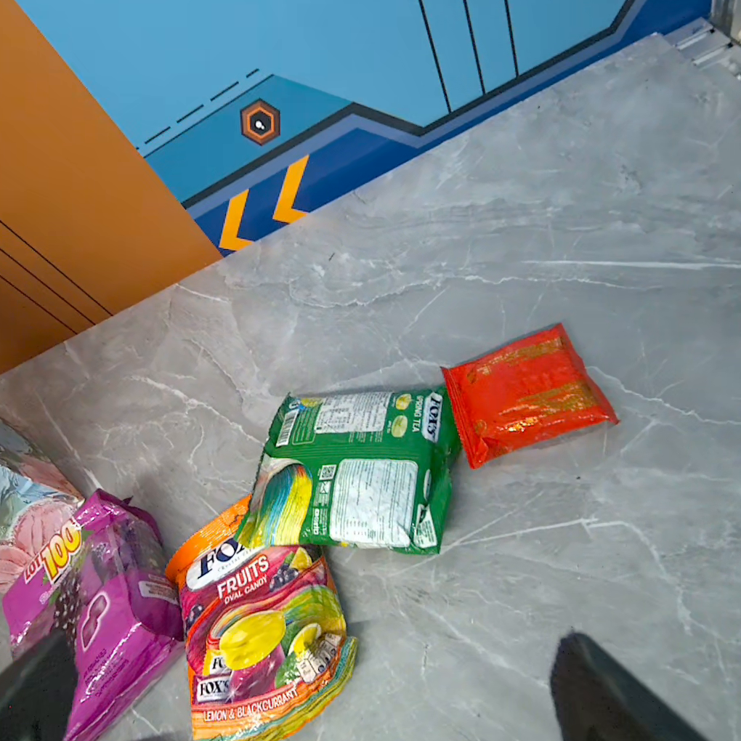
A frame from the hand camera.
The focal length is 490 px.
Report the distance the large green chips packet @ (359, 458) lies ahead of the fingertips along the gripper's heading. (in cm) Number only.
24.3
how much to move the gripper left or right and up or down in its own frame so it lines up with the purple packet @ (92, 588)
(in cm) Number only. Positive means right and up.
(-18.0, -22.6)
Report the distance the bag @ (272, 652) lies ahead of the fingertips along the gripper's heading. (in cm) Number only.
15.2
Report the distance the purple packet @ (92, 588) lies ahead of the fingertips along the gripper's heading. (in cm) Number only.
22.0
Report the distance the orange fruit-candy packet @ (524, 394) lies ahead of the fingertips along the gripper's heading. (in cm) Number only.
24.3
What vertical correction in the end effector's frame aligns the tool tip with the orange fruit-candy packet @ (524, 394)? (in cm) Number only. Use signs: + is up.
-7.2
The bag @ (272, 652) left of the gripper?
yes
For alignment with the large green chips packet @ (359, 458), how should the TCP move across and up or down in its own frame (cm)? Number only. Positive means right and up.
(3.2, -12.2)
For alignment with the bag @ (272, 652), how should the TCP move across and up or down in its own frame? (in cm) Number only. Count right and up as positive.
(-2.9, -20.3)
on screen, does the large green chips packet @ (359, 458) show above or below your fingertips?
above
